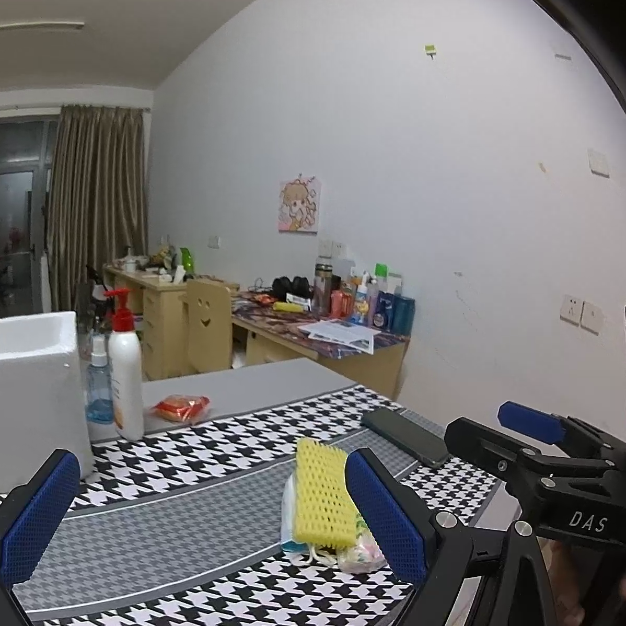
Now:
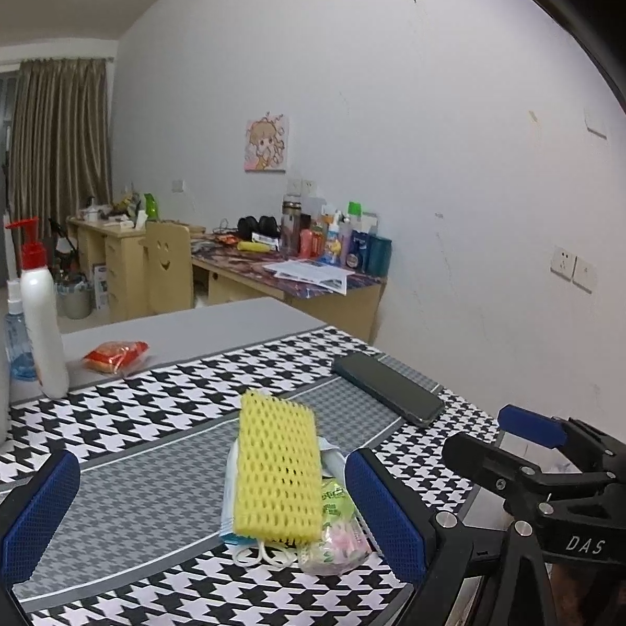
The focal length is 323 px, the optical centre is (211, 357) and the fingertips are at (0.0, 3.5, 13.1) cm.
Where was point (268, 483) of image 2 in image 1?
[318, 503]
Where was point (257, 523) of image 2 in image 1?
[312, 530]
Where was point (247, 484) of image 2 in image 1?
[304, 503]
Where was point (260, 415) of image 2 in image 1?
[311, 455]
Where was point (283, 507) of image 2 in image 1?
[329, 519]
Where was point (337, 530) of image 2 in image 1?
[367, 539]
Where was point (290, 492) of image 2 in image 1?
[334, 510]
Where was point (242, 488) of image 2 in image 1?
[300, 506]
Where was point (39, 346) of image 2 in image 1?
[125, 396]
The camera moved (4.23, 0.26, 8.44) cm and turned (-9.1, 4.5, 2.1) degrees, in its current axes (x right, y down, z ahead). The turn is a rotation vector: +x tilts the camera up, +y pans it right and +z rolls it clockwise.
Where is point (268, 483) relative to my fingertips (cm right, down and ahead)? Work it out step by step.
In image 1: (318, 503)
Lens distortion: too large to triangulate
Estimated depth ~ 19.6 cm
Right of the camera ~ 3.7 cm
Down from the camera ~ 8.2 cm
Offset = (right, down, depth) - fingertips = (3.7, 8.2, 19.6) - (0.0, 3.5, 13.1) = (3.7, 4.7, 6.5) cm
Between the fingers? no
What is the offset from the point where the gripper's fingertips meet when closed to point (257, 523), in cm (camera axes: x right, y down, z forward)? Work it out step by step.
In image 1: (312, 530)
Lens distortion: too large to triangulate
Estimated depth ~ 17.6 cm
Right of the camera ~ 2.8 cm
Down from the camera ~ 10.1 cm
Offset = (right, down, depth) - fingertips = (2.8, 10.1, 17.6) - (0.0, 3.5, 13.1) = (2.8, 6.6, 4.5) cm
Between the fingers? no
